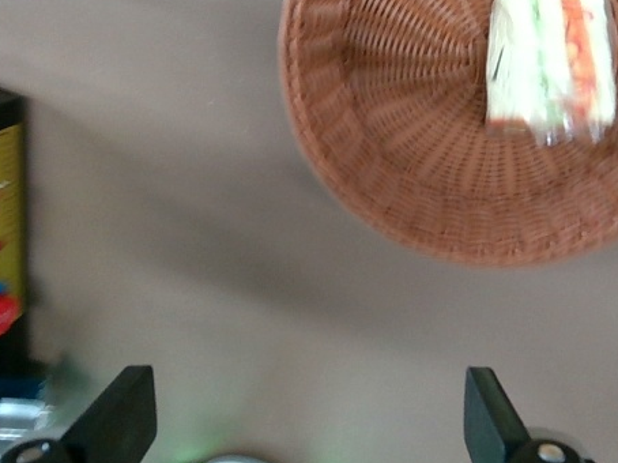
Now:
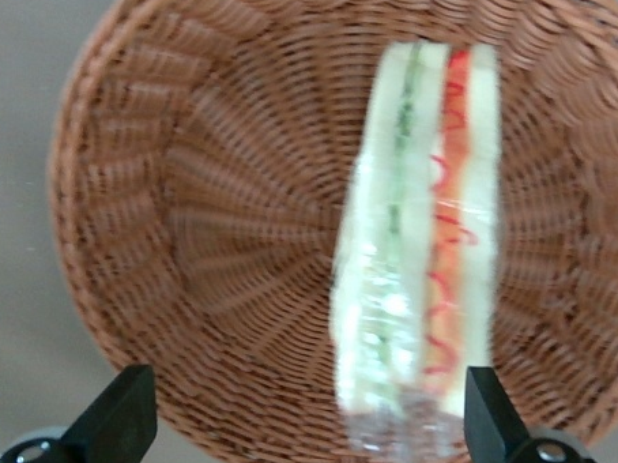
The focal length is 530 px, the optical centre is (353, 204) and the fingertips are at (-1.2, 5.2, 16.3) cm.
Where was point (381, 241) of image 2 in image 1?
[529, 26]
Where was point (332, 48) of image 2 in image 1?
out of view
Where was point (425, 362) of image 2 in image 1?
[575, 90]
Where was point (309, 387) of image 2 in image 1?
[466, 197]
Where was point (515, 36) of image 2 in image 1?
out of view
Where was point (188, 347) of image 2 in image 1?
[377, 176]
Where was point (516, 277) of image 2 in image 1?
out of view
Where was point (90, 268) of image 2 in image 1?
[309, 116]
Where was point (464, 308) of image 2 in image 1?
[593, 56]
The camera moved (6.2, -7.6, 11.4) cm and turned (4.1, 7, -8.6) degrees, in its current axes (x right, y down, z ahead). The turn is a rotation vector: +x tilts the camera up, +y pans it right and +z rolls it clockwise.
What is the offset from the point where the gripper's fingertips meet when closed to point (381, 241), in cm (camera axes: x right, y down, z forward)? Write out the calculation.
In image 1: (529, 26)
Lens distortion: small
Corrected for the turn = (529, 26) rotated by (-4.1, -7, 8.6) degrees = (477, 94)
Parallax in y = 94 - 241 = -147 px
Pixels from centre = 94 - 204 = -110 px
Depth = (focal length × move down - pixels from centre × move ahead) / parallax = (530 × (-7.6) - (-110) × 11.4) / (-147) = (-4028 - (-1254)) / (-147) = -2774 / (-147) = 18.9 cm
Right of the camera = (x - centre x) × depth / focal length = (381 - 353) × 18.9 / 530 = 1.0 cm
Down from the camera = (y - centre y) × depth / focal length = (241 - 204) × 18.9 / 530 = 1.3 cm
From the fingertips = (right, down, depth) - fingertips = (1.0, 1.3, 18.9) - (-1.2, 5.2, 16.3) = (2.2, -3.9, 2.6) cm
Between the fingers? no
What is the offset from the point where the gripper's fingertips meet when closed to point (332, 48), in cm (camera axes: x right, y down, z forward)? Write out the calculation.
In image 1: out of view, so can't triangulate
Depth by eye ≈ 24.7 cm
Right of the camera = (x - centre x) × depth / focal length = (332 - 353) × 24.7 / 530 = -1.0 cm
Down from the camera = (y - centre y) × depth / focal length = (48 - 204) × 24.7 / 530 = -7.3 cm
From the fingertips = (right, down, depth) - fingertips = (-1.0, -7.3, 24.7) - (-1.2, 5.2, 16.3) = (0.2, -12.5, 8.4) cm
Between the fingers? no
